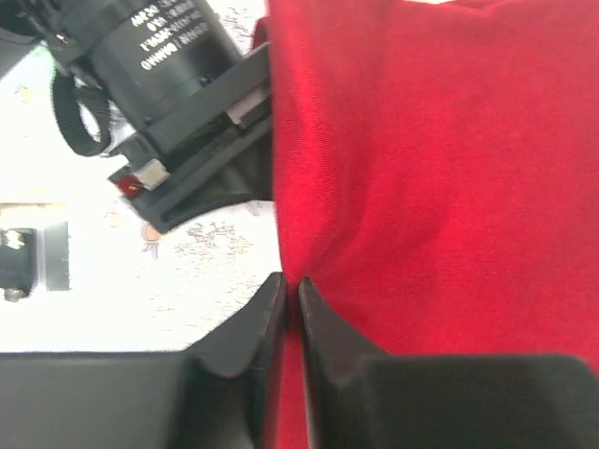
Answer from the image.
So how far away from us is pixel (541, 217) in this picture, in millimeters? 219
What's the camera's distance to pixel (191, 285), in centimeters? 24.5
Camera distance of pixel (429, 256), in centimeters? 21.5
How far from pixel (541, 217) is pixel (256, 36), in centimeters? 18.1
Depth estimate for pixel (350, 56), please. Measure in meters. 0.193
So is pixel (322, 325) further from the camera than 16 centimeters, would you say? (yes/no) No
